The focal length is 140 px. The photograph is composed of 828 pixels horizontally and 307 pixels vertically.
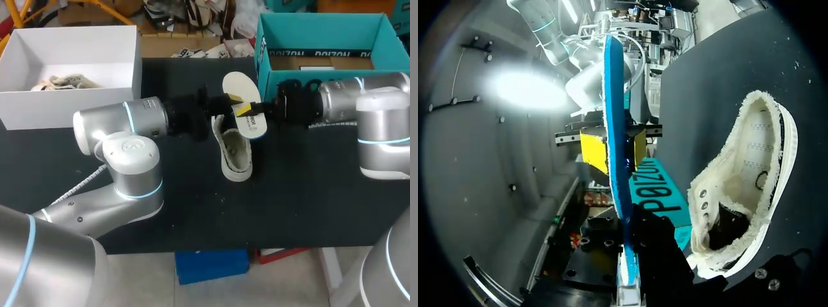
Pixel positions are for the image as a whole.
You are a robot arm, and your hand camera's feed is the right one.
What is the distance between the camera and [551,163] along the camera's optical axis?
390.9 centimetres

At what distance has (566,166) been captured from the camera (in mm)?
4819

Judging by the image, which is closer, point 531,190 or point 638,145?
point 638,145

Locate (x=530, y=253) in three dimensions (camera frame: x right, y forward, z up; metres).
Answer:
(-2.094, 1.806, -2.098)

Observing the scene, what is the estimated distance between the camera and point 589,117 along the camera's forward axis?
167 millimetres

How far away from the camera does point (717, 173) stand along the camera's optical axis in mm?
120

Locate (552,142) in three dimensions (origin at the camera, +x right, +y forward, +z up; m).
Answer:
(-2.396, 3.890, 0.494)

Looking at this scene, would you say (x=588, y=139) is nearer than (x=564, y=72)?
Yes

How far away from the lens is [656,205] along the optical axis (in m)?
0.308

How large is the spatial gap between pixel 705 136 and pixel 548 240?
11.988ft

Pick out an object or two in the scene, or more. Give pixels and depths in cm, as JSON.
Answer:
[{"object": "insole", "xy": [617, 127], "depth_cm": 6.6}]

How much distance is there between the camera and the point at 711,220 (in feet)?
0.433

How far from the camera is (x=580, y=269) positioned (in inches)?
1.84

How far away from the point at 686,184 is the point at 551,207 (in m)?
3.784

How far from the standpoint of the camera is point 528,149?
2.681 metres

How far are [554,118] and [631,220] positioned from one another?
4.606m

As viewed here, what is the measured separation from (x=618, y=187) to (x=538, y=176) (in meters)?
3.933

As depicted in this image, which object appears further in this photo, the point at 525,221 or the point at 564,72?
the point at 564,72
